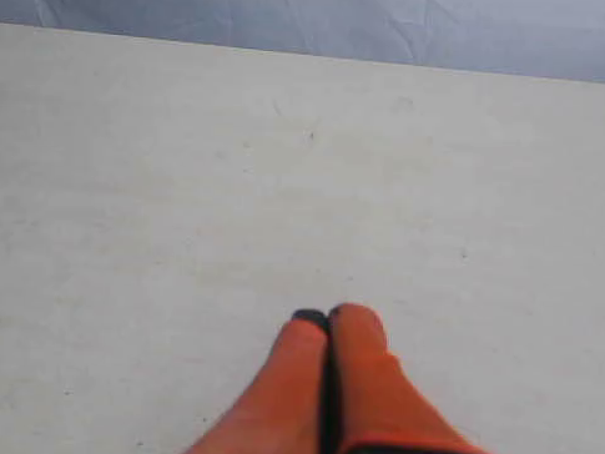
- What's the z-distance of the spot at (565, 181) from the camera?
- 48.1 centimeters
- Which sits closer to the camera, the spot at (101, 388) or the spot at (433, 152), in this frame?
- the spot at (101, 388)
- How far off is the spot at (546, 157) from the spot at (101, 388)?
- 38.5 centimeters
- From where this photo was taken, how far away is the spot at (546, 157)?
- 51.0 centimeters
- Which is at a greater distance from the camera, the spot at (458, 352) or the spot at (287, 175)?
- the spot at (287, 175)
- Along the viewing direction, how far away is the spot at (317, 94)?
- 60.4 centimeters
